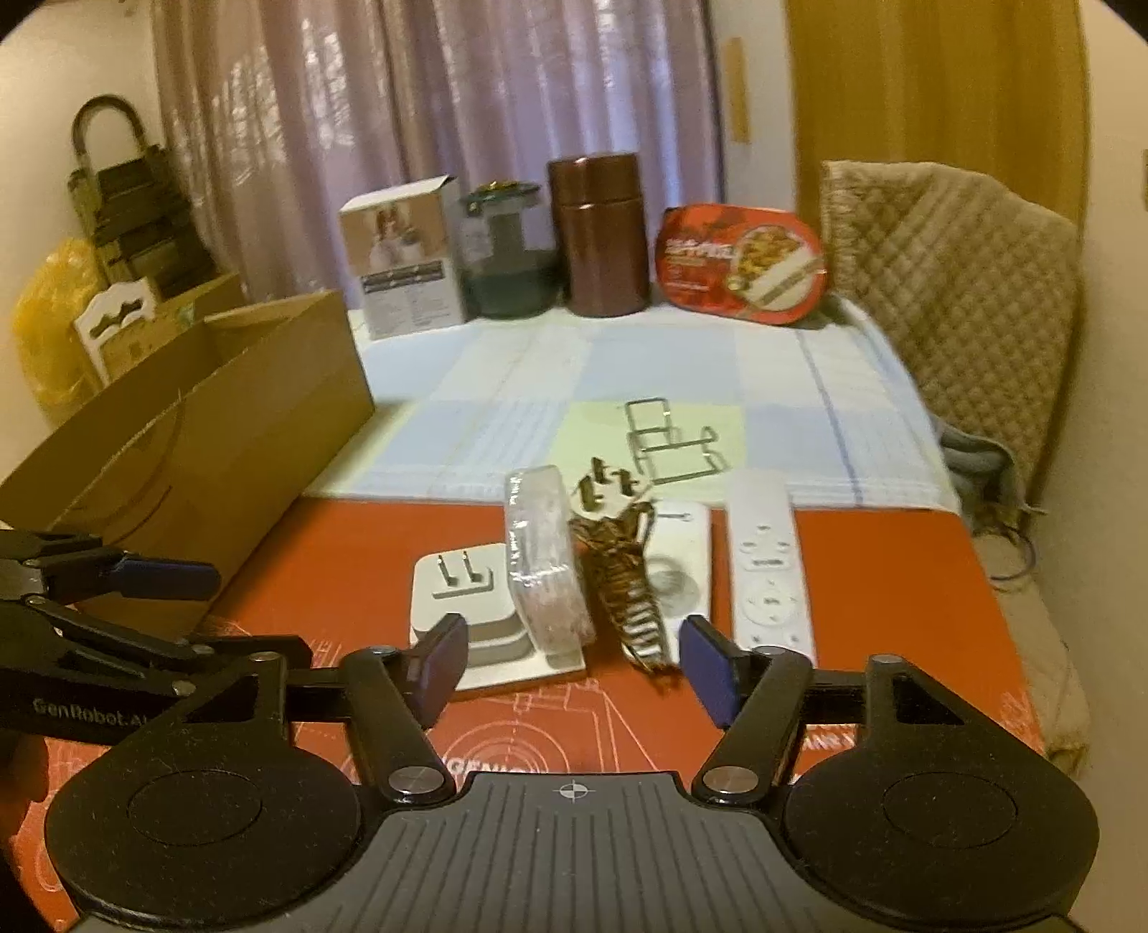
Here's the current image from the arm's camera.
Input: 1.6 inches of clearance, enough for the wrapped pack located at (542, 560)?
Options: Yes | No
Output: Yes
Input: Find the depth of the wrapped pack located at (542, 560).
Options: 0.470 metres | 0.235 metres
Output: 0.235 metres
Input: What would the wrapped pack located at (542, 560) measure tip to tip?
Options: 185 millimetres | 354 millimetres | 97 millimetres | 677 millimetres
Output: 97 millimetres
